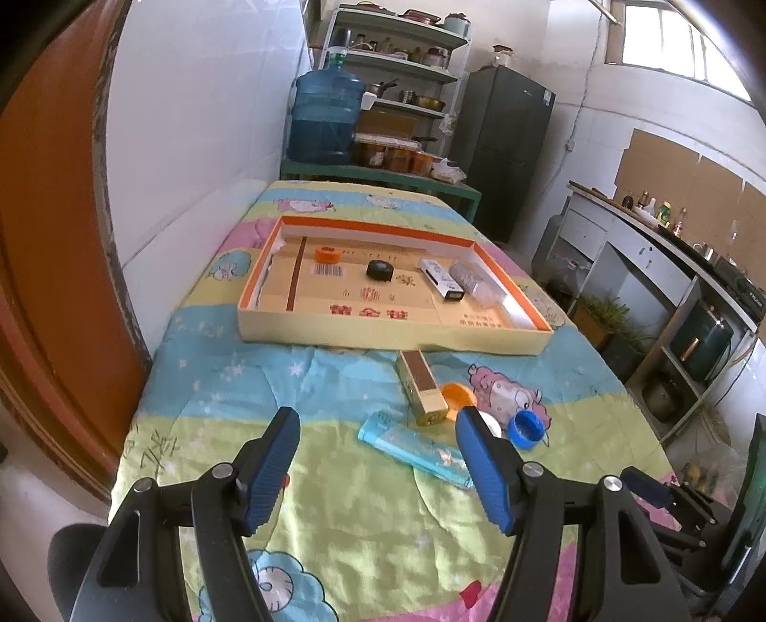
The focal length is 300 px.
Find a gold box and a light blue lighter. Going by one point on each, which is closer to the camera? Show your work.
Gold box: pixel (422, 390), depth ≈ 20.1 cm
Light blue lighter: pixel (414, 450), depth ≈ 17.1 cm
Compare the depths: 17.1 < 20.1
Closer: light blue lighter
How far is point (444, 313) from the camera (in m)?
0.307
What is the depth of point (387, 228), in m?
0.407
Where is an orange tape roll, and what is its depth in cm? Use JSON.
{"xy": [327, 254], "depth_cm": 32.2}
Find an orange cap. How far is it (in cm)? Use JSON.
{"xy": [457, 395], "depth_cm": 21.7}
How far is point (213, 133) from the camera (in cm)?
25.4
